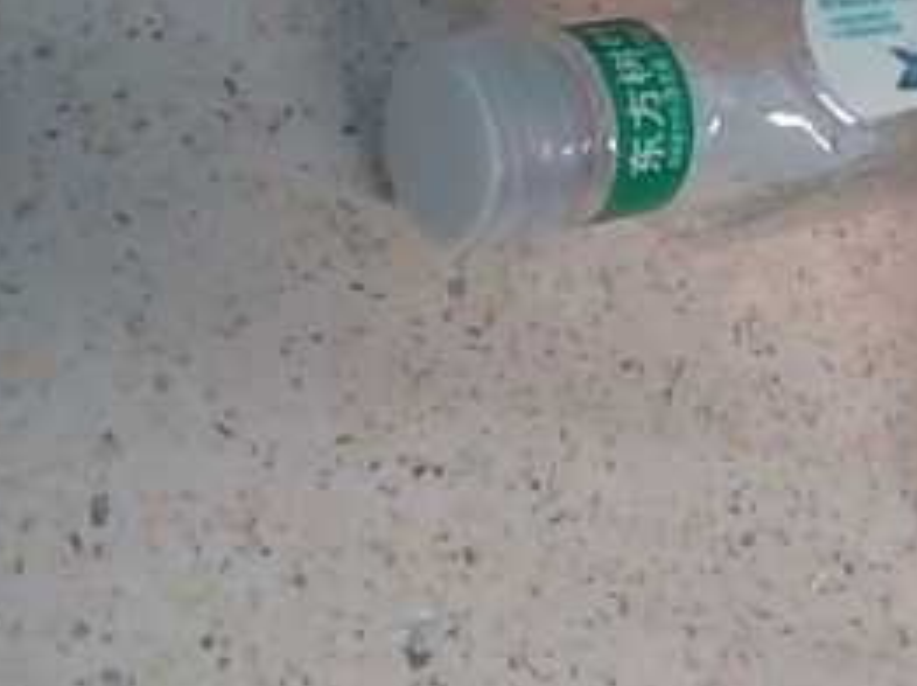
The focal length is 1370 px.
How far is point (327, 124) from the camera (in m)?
0.276
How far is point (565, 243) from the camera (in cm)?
29.7
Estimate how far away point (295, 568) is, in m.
0.246
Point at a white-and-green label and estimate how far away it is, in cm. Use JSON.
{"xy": [656, 124], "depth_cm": 25.6}
